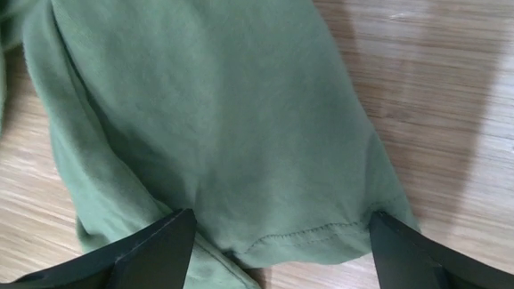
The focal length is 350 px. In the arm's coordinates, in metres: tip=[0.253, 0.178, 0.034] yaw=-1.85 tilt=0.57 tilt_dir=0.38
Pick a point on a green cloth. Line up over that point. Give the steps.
Green cloth: at (192, 84)
Spot straight below the gripper: (288, 206)
Error right in the image ≈ -0.044 m
Error up in the image ≈ 0.052 m
Image right, in the arm's axes = (cos(yaw), sin(yaw)) = (cos(-1.85), sin(-1.85)) = (-0.276, -0.961)
Image up, in the arm's axes = (-sin(yaw), cos(yaw)) = (0.961, -0.276)
Move = error right · image right + error up · image up = -0.044 · (-0.276, -0.961) + 0.052 · (0.961, -0.276) = (0.062, 0.028) m
Goal = tip + move = (0.253, 0.178) + (0.062, 0.028) = (0.315, 0.206) m
Length of the move = √(0.062² + 0.028²) = 0.068 m
Lined up already (within 0.02 m)? 0.068 ≥ 0.02, so no
